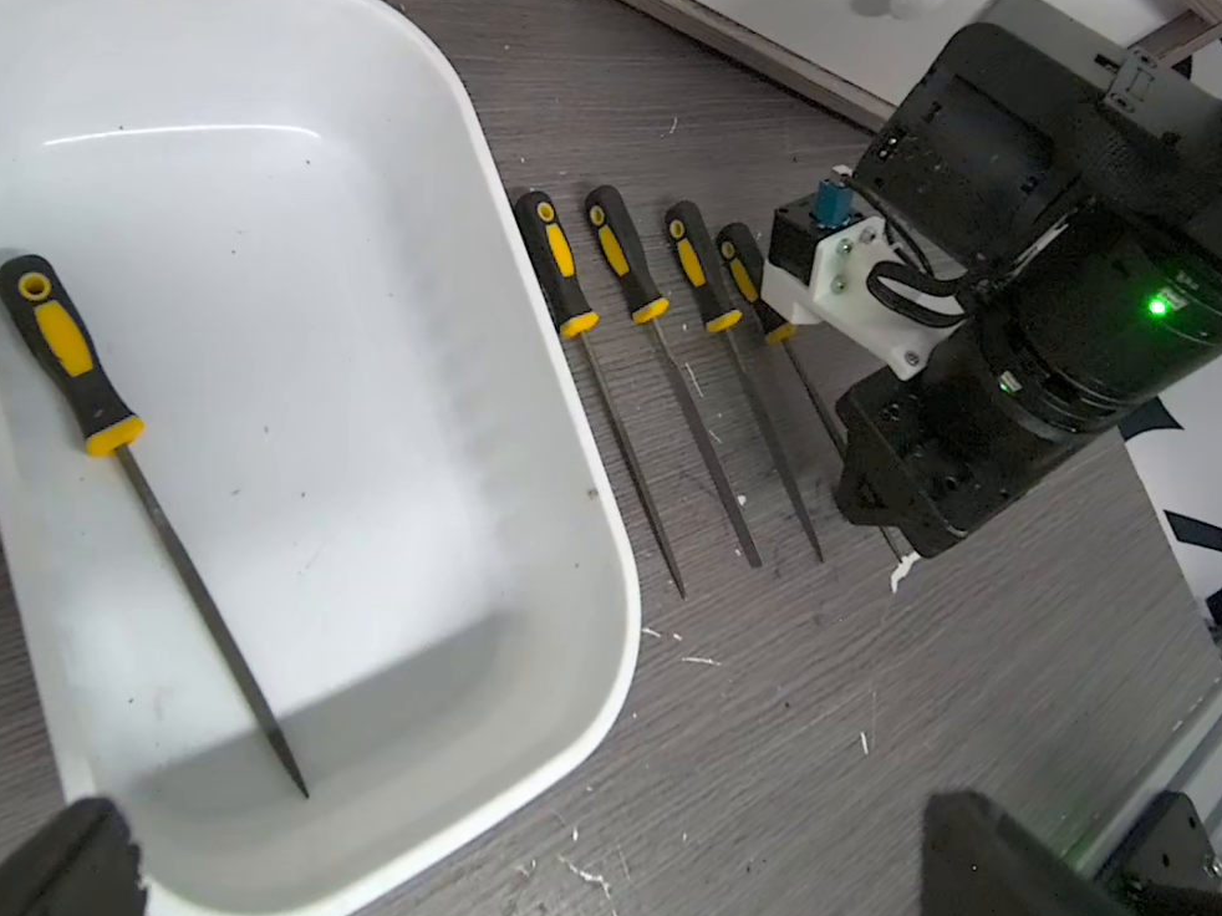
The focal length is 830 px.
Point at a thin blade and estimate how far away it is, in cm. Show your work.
Pixel: (212, 616)
Endpoints: (122, 447), (306, 796)
Span in the image = √((306 − 122)² + (796 − 447)²) = 395 px
True span ≈ 11.3 cm
Depth = focal length × true span / span in the image = 830 × 11.3 / 395 = 23.7 cm
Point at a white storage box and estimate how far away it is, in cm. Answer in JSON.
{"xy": [212, 135], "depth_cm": 30.4}
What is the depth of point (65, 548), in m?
0.239
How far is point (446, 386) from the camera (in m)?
0.313
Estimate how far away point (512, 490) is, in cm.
29.6
